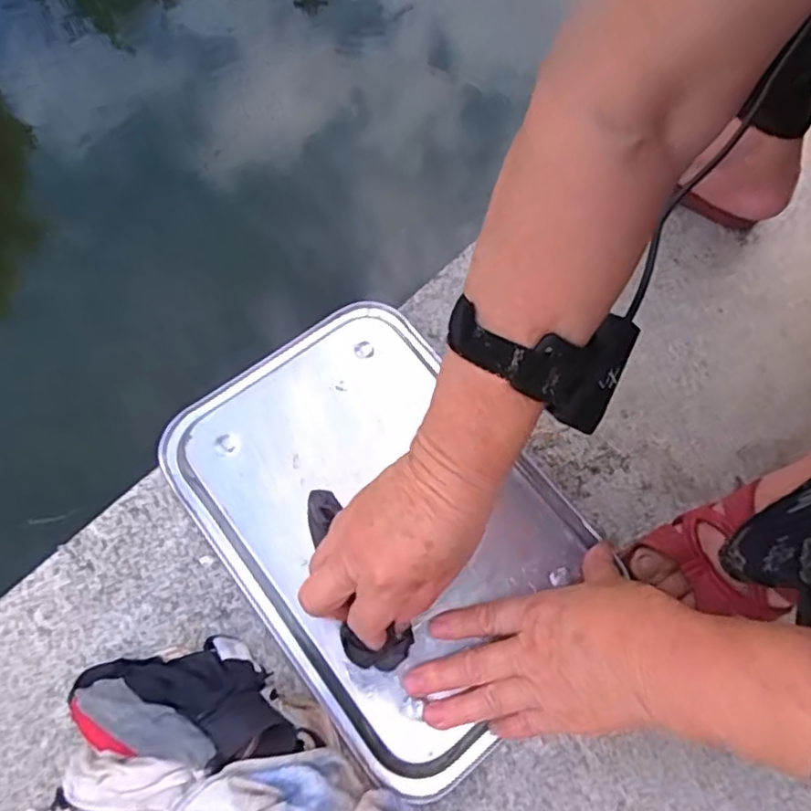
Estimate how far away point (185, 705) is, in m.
0.36
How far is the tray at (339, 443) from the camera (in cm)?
45.6
